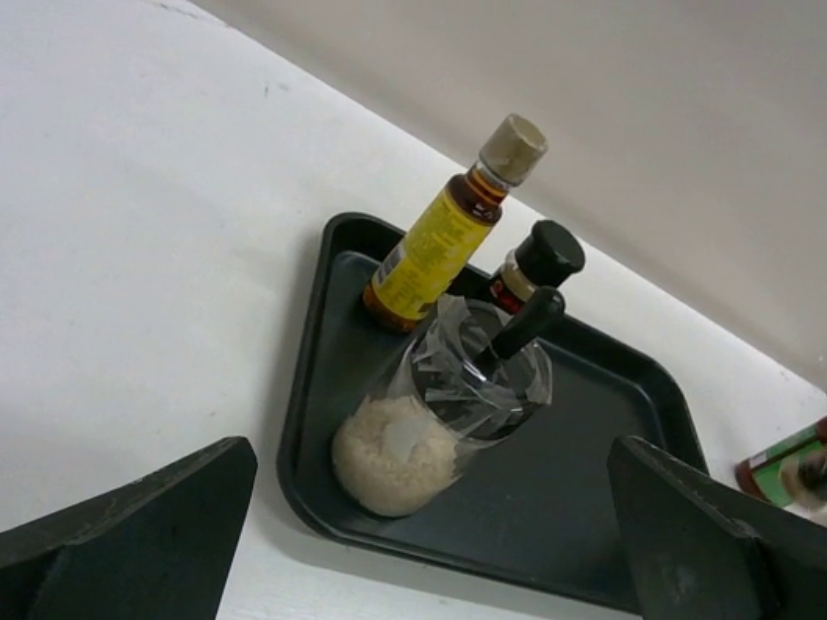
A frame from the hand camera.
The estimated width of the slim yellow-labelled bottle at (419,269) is 3.5 centimeters.
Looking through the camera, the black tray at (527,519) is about 37.7 centimeters away.
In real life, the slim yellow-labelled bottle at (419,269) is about 15.1 centimeters long.
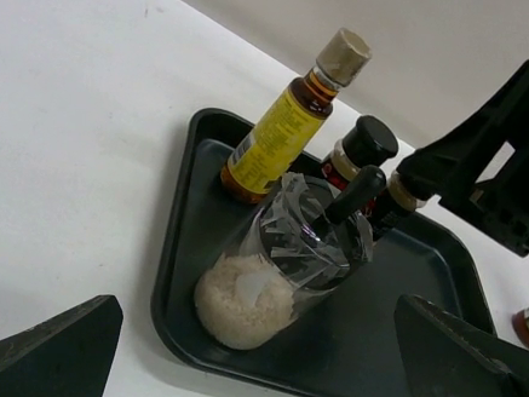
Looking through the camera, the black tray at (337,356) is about 35.9 centimeters away.
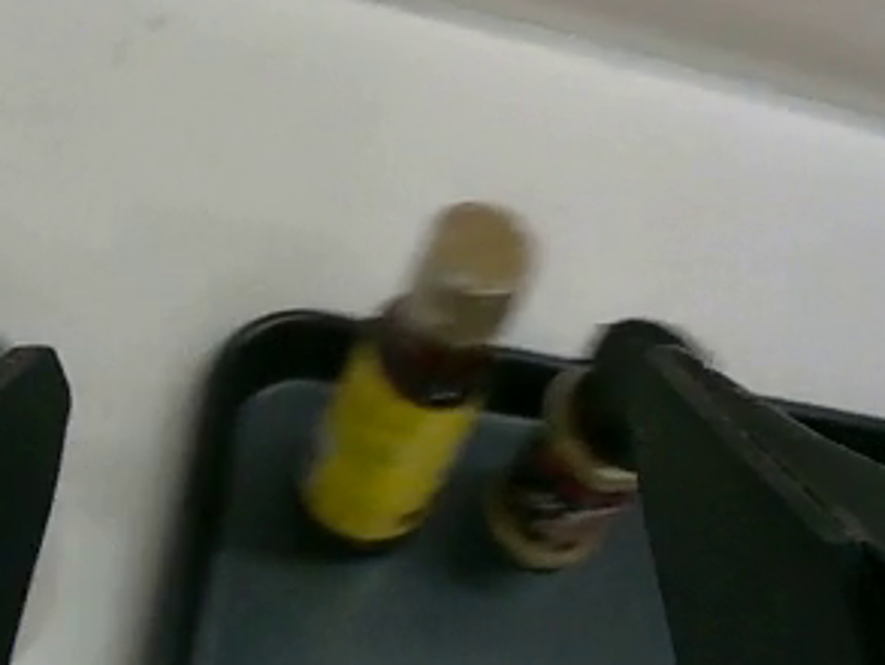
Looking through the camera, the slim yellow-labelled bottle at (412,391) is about 31.4 centimeters away.
